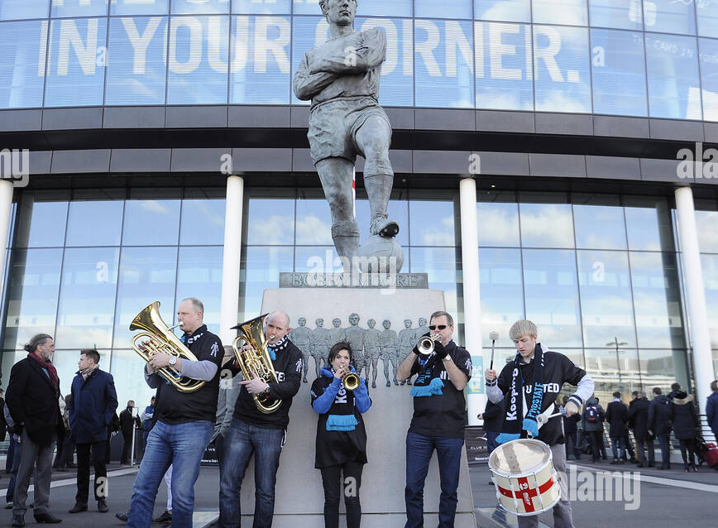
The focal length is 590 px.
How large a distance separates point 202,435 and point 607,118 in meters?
20.0

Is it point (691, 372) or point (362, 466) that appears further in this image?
point (691, 372)

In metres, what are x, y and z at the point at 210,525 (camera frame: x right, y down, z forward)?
(-1.73, 3.05, 6.67)

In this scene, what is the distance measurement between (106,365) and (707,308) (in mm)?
22354

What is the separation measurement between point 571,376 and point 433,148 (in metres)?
17.5

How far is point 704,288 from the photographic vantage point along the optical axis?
2267 cm

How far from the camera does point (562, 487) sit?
447 cm

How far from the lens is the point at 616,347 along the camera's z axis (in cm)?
2202

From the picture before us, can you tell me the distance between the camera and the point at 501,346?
21425mm

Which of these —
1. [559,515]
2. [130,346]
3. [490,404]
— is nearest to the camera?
[559,515]

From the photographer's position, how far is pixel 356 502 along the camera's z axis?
4863mm

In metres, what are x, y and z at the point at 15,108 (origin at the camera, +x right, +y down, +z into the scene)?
(-11.62, -5.20, 20.39)

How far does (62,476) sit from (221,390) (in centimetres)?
975

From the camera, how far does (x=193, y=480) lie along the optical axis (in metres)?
4.57

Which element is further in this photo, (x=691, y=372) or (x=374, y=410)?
(x=691, y=372)

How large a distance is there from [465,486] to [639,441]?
39.3 feet

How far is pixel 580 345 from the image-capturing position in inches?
859

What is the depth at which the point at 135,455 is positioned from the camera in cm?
1890

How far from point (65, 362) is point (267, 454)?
18851 mm

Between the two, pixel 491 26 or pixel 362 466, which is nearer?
pixel 362 466

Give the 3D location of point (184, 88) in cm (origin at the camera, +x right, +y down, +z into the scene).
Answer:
(-590, -587, 2054)

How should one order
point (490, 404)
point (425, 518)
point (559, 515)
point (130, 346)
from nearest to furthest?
point (559, 515) < point (425, 518) < point (490, 404) < point (130, 346)

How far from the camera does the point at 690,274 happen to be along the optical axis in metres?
22.1
